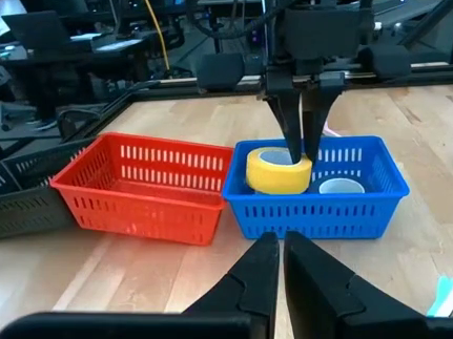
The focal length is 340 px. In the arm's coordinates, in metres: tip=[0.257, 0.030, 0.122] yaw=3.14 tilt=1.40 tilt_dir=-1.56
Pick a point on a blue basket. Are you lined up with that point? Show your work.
Blue basket: pixel (326, 215)
Going straight down, the gripper lands: below the image
Offset right in the image ≈ 0.050 m
Offset up in the image ≈ 0.157 m
Image right, in the arm's axes = (cos(yaw), sin(yaw)) = (cos(3.14), sin(3.14)) = (-1.000, 0.002)
Image up, in the arm's axes = (-sin(yaw), cos(yaw)) = (-0.002, -1.000)
Move = offset right · image right + offset up · image up = 0.050 · (-1.000, 0.002) + 0.157 · (-0.002, -1.000) = (-0.050, -0.157) m
Target = tip + move = (0.257, 0.030) + (-0.050, -0.157) = (0.207, -0.127) m
Length of the move = √((-0.050)² + (-0.157)²) = 0.165 m
Lined up (within 0.02 m)? 0.165 ≥ 0.02, so no
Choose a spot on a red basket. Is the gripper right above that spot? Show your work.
Red basket: pixel (140, 187)
Going straight down, the gripper lands: below the image
Offset right in the image ≈ -0.146 m
Offset up in the image ≈ 0.263 m
Image right, in the arm's axes = (cos(yaw), sin(yaw)) = (cos(3.14), sin(3.14)) = (-1.000, 0.002)
Image up, in the arm's axes = (-sin(yaw), cos(yaw)) = (-0.002, -1.000)
Move = offset right · image right + offset up · image up = -0.146 · (-1.000, 0.002) + 0.263 · (-0.002, -1.000) = (0.145, -0.263) m
Target = tip + move = (0.257, 0.030) + (0.145, -0.263) = (0.402, -0.233) m
Length of the move = √(0.145² + (-0.263)²) = 0.300 m
Lined up (within 0.02 m)? 0.300 ≥ 0.02, so no
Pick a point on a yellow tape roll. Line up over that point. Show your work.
Yellow tape roll: pixel (278, 176)
Going straight down, the gripper lands: below the image
Offset right in the image ≈ 0.012 m
Offset up in the image ≈ 0.197 m
Image right, in the arm's axes = (cos(yaw), sin(yaw)) = (cos(3.14), sin(3.14)) = (-1.000, 0.002)
Image up, in the arm's axes = (-sin(yaw), cos(yaw)) = (-0.002, -1.000)
Move = offset right · image right + offset up · image up = 0.012 · (-1.000, 0.002) + 0.197 · (-0.002, -1.000) = (-0.012, -0.197) m
Target = tip + move = (0.257, 0.030) + (-0.012, -0.197) = (0.245, -0.167) m
Length of the move = √((-0.012)² + (-0.197)²) = 0.197 m
Lined up before the move (within 0.02 m)? 0.197 ≥ 0.02, so no
